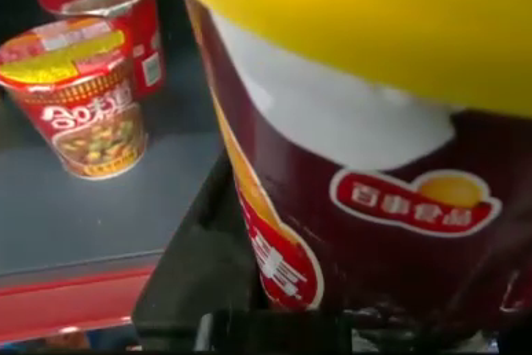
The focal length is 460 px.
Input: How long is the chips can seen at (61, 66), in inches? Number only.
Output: 4.8
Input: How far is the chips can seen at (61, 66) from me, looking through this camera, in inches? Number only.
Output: 12.1
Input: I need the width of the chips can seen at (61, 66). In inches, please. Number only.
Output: 3.2
